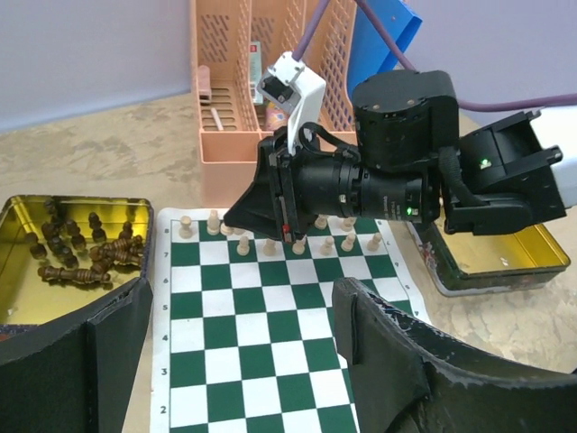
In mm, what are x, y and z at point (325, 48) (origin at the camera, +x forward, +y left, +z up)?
(717, -66, 309)

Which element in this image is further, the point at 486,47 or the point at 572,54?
the point at 486,47

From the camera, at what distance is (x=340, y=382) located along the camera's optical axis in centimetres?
42.0

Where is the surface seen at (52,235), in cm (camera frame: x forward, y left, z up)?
(44.2, 28.0, -2.3)

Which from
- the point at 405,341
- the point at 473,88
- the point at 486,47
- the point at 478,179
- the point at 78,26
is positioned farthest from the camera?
the point at 473,88

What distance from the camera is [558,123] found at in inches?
11.02

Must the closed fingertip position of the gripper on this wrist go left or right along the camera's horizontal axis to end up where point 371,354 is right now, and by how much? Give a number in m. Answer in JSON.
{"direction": "right", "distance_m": 0.038}

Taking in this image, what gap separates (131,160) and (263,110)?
239 millimetres

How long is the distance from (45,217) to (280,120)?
370mm

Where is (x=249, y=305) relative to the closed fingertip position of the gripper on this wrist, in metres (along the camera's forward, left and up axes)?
(0.312, 0.031, -0.079)

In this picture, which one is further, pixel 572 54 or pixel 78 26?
pixel 572 54

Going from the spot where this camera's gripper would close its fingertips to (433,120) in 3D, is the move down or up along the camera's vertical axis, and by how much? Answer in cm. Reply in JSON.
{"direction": "up", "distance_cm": 9.2}

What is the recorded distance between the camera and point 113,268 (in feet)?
1.51

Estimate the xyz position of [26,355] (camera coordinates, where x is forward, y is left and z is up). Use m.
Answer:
(0.070, 0.050, -0.027)

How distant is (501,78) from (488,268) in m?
0.45

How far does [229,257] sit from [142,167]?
21.0cm

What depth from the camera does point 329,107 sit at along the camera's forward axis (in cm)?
71.5

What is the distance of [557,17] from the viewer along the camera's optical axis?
687 millimetres

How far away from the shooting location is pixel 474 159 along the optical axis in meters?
0.30

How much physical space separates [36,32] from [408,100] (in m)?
0.56

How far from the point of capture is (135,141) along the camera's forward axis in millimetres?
616

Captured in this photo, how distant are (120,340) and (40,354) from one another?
0.04 m

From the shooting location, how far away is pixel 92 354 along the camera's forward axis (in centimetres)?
9.3

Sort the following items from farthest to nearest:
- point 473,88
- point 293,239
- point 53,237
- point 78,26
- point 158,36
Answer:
point 473,88 → point 158,36 → point 78,26 → point 53,237 → point 293,239

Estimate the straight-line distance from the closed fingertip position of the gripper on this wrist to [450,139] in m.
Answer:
0.20

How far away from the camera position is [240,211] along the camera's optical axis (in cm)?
40.1
